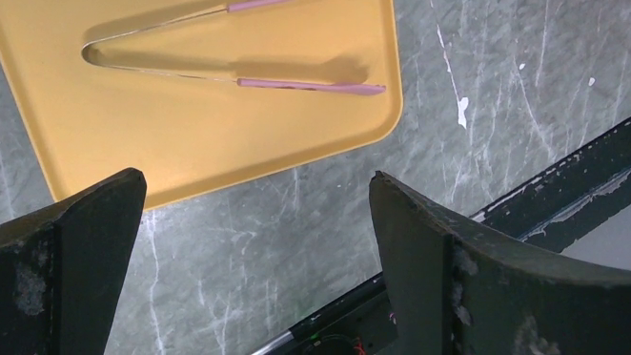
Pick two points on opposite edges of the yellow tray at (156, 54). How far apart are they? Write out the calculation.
Real size ≈ 31.5 cm
Edge pixels: (6, 76), (393, 22)
Size in the image = √((393 - 6)² + (76 - 22)²) = 391 px
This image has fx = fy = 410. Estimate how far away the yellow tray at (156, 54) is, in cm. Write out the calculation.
Depth = focal length × real size / size in the image = 410 × 31.5 / 391 = 33.0 cm
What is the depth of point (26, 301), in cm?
7.8
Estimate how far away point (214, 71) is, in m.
0.337
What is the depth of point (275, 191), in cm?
38.1
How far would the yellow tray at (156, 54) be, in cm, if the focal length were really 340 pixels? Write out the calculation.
Depth = focal length × real size / size in the image = 340 × 31.5 / 391 = 27.4 cm
